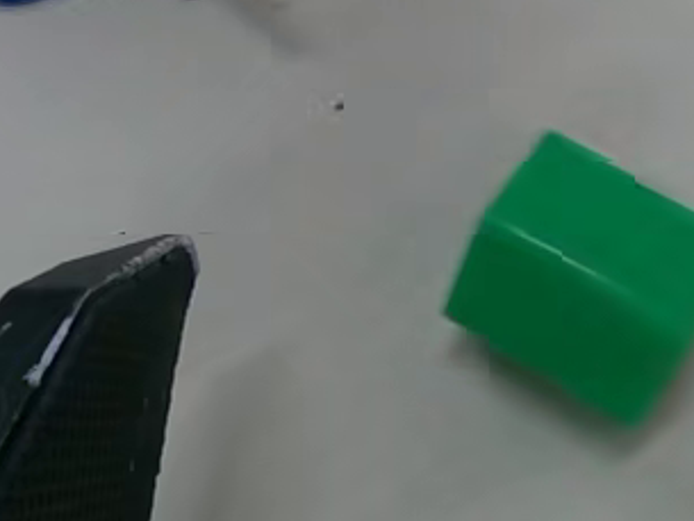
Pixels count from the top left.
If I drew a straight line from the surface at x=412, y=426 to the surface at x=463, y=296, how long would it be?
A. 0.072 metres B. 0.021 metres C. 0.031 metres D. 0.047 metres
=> B.
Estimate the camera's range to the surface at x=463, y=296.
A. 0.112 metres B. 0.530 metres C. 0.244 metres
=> A.
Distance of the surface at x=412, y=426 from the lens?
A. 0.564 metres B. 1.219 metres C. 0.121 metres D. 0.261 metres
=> C.
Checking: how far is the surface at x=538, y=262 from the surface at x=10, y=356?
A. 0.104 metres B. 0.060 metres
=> B.
